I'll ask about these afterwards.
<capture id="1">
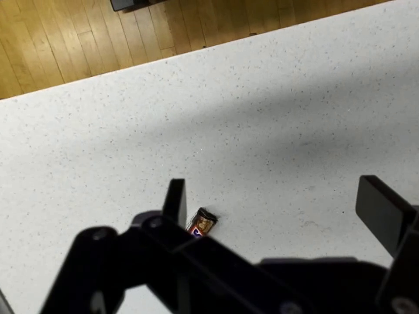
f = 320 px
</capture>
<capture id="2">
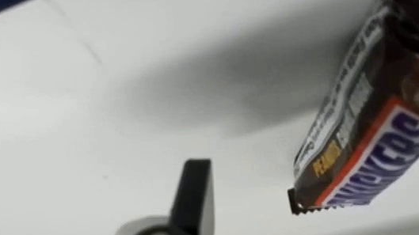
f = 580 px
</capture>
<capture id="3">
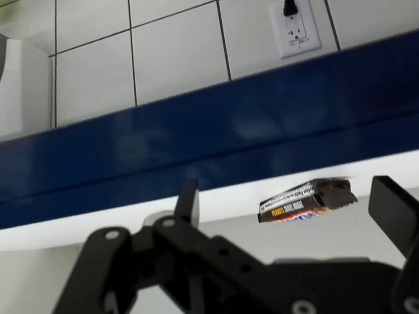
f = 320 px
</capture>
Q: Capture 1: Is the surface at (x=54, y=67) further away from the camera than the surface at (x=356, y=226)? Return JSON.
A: {"value": true}
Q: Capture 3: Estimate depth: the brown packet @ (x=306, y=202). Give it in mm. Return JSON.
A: {"value_mm": 235}
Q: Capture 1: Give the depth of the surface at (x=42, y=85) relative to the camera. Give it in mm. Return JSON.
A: {"value_mm": 1330}
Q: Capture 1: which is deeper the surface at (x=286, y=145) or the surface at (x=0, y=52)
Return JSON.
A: {"value": "surface at (x=0, y=52)"}
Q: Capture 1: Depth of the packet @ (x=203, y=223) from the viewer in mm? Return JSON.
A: {"value_mm": 473}
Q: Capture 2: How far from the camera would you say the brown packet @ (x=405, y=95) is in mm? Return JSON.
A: {"value_mm": 133}
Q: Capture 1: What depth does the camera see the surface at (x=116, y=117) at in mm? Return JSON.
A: {"value_mm": 440}
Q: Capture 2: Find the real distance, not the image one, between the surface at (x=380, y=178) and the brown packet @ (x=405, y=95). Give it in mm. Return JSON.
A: {"value_mm": 48}
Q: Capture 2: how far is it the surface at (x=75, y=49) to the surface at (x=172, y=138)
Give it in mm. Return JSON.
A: {"value_mm": 57}
